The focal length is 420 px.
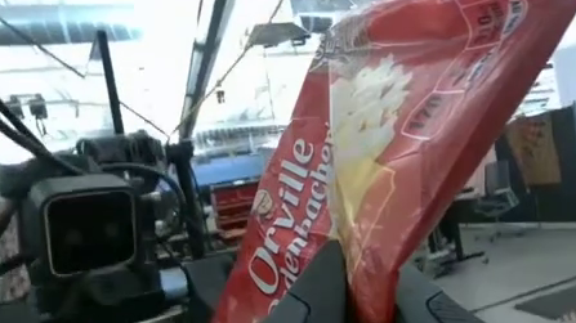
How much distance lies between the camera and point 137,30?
484.2 cm

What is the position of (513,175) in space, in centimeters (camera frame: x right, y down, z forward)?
(303.2, 19.1, 546.0)

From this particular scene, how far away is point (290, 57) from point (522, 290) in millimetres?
4017

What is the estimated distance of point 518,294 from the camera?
129.45 inches

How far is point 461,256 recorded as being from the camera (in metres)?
4.740

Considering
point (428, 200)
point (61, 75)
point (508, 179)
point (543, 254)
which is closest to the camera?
point (428, 200)

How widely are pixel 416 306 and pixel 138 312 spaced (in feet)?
0.686

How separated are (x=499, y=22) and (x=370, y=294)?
63 mm

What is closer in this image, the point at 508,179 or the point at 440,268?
the point at 440,268

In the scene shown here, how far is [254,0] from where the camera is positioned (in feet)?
15.029

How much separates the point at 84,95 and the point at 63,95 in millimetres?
214

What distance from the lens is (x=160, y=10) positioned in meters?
4.685

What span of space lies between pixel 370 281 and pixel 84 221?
0.201 meters

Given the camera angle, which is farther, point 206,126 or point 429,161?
point 206,126

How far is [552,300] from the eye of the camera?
3.043m

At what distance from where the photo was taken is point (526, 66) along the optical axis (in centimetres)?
8.1

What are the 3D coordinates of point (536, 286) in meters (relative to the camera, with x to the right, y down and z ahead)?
(2.111, 1.059, 3.368)

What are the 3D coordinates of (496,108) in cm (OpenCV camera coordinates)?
(4.1, -1.0, 8.1)

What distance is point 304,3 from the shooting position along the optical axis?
4.766m

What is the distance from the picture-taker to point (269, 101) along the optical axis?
18.859 feet

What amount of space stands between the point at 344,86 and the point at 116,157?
0.392 m

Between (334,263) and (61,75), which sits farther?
(61,75)

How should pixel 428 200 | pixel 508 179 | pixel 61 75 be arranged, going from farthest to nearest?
pixel 508 179 > pixel 61 75 > pixel 428 200
